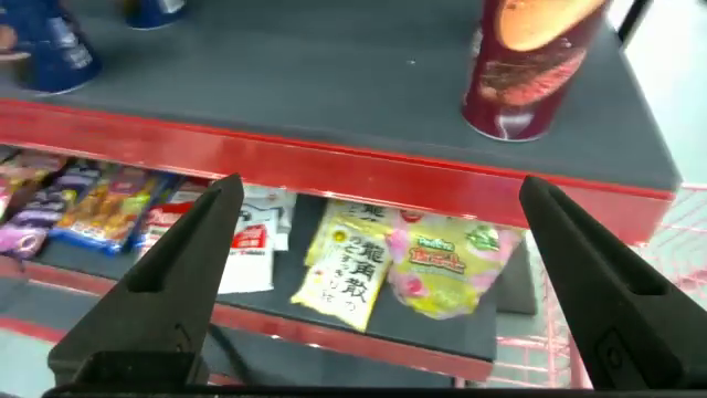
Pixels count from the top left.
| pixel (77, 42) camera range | 0.285 meters |
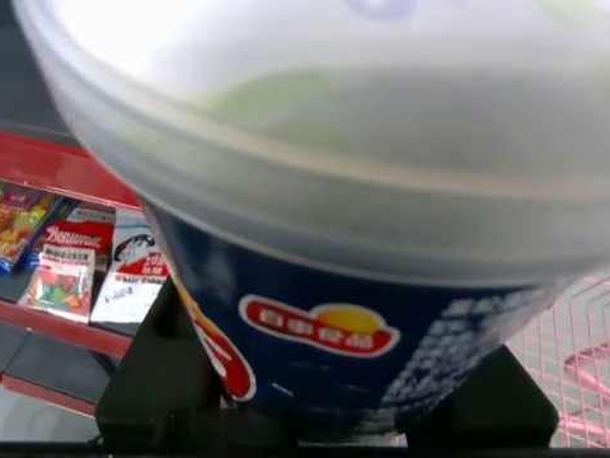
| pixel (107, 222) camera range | 0.702 meters |
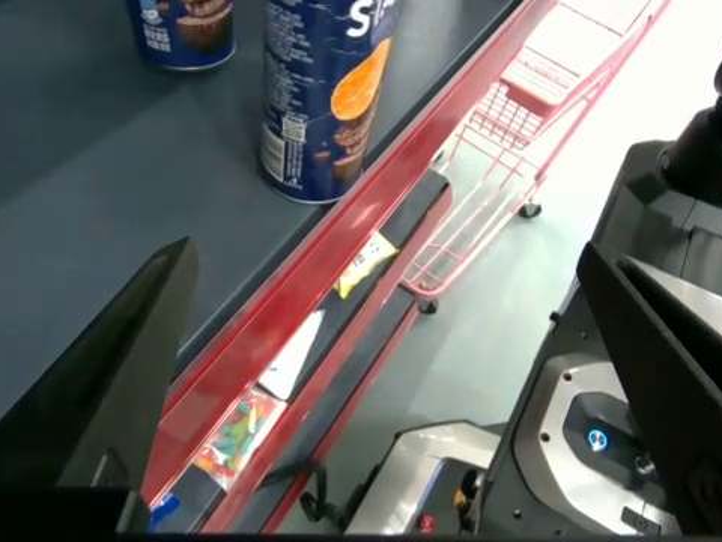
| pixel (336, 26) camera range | 0.220 meters |
